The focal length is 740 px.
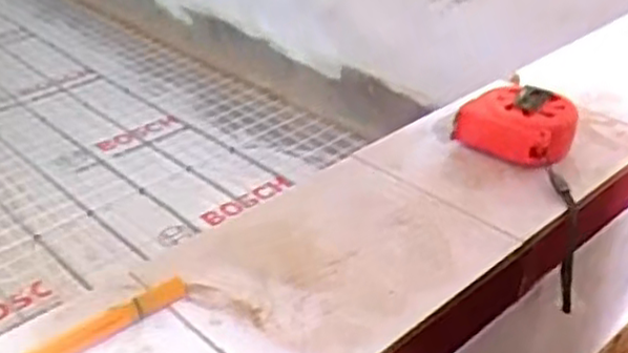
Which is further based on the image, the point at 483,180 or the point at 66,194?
the point at 66,194

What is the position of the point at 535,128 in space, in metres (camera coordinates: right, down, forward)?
(0.161, -0.035, 0.549)

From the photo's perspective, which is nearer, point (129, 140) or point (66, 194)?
point (66, 194)

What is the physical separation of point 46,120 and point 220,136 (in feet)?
2.160

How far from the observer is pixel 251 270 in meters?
0.453

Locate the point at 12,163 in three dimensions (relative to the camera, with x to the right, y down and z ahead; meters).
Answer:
(-0.963, -0.042, 2.314)

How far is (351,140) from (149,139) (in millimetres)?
757

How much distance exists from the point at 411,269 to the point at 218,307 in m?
0.121

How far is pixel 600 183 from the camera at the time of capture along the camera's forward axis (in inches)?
22.16

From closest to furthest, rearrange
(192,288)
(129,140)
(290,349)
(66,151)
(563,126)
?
(290,349)
(192,288)
(563,126)
(66,151)
(129,140)

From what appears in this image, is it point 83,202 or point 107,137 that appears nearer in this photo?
point 83,202

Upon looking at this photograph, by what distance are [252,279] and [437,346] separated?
12.0cm

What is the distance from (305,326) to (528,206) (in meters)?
0.198

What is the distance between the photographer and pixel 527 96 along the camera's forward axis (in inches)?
22.90

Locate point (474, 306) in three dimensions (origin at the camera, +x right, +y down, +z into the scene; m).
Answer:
(0.100, 0.081, 0.468)

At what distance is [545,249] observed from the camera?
1.720ft

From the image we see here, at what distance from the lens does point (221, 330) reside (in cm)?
40.8

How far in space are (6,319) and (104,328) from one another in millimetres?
1435

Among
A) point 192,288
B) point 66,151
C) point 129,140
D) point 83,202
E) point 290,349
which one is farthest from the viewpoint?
point 129,140

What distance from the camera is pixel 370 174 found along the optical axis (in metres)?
0.555

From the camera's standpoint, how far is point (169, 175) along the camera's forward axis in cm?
241.4

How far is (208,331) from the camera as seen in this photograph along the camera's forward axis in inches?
15.99

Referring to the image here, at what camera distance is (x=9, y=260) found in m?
1.839
